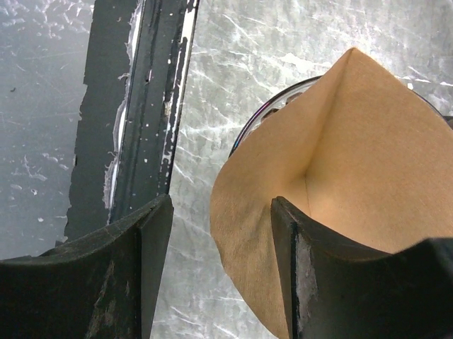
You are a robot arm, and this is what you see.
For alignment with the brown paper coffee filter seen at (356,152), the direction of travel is right.
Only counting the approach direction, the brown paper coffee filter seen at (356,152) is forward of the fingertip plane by 13 mm.
